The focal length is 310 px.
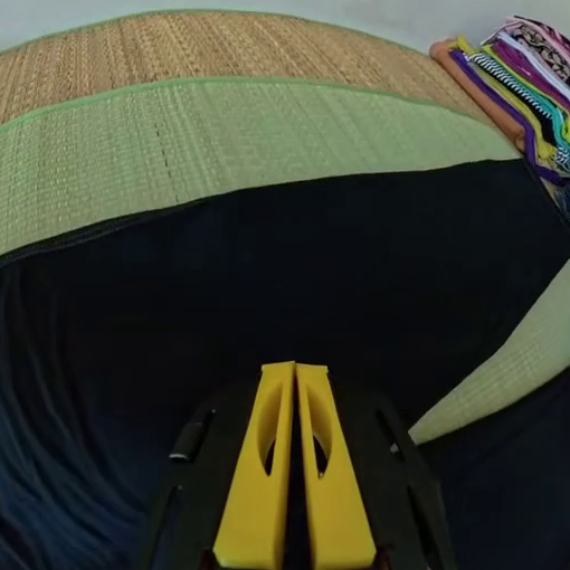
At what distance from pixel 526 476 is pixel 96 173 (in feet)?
1.792

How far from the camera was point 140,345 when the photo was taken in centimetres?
21.7

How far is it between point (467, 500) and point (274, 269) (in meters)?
0.273

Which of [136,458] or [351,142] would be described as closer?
[136,458]

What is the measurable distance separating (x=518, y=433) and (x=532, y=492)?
70mm

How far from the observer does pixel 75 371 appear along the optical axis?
7.68 inches

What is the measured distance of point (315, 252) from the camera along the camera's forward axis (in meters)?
0.302

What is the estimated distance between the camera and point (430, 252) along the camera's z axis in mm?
354

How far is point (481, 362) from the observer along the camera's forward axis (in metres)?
0.307

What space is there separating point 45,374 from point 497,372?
1.463 feet

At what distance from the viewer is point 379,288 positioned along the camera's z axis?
11.98 inches

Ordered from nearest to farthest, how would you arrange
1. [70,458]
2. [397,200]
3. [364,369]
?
1. [70,458]
2. [364,369]
3. [397,200]

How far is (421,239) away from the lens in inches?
14.15

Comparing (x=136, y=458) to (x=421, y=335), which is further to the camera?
(x=421, y=335)

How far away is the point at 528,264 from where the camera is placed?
0.426 meters

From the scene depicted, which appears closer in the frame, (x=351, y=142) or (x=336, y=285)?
(x=336, y=285)

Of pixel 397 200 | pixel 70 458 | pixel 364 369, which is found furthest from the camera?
pixel 397 200

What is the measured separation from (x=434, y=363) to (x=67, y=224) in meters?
0.371

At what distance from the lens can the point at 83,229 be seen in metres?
0.252

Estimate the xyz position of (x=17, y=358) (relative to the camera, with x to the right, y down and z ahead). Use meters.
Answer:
(-0.203, 0.039, 0.184)

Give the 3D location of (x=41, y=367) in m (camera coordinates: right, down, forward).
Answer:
(-0.180, 0.047, 0.187)

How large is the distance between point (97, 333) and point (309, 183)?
256 mm

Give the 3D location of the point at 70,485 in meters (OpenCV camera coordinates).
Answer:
(-0.154, 0.126, 0.157)
